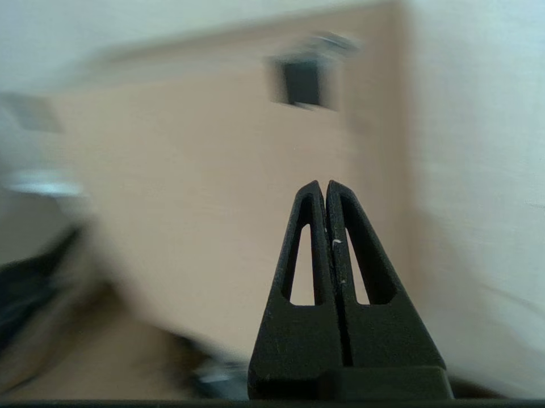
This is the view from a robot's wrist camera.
quick q: the spot at (x=476, y=377) under 300 millimetres from the cam?
a. No b. Yes
Answer: a.
How far off is the spot at (x=511, y=304) from whoever took this picture?
a. 388 millimetres b. 1576 millimetres c. 781 millimetres d. 3177 millimetres
Answer: a.
Depth-wise, the spot at (x=525, y=62) or the spot at (x=506, y=194): which comes first?
a. the spot at (x=525, y=62) b. the spot at (x=506, y=194)
Answer: a.
